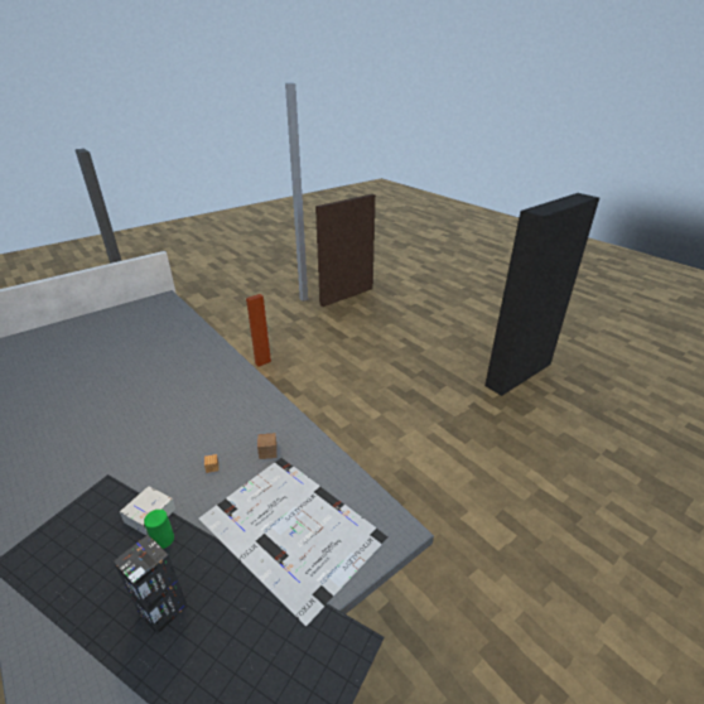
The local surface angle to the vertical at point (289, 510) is 90°.
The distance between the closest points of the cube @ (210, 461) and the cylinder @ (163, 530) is 14 centimeters.
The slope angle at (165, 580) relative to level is 90°.
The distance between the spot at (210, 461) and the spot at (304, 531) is 26 centimeters.
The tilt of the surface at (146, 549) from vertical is 90°.
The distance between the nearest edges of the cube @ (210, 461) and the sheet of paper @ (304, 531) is 7 centimeters.
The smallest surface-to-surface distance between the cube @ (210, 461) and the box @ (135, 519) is 10 centimeters.
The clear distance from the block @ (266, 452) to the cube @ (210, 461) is 9 centimeters.
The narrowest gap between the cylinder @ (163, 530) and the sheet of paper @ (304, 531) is 5 centimeters.
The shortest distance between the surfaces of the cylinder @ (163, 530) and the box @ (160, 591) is 8 centimeters.
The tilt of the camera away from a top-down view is 56°.
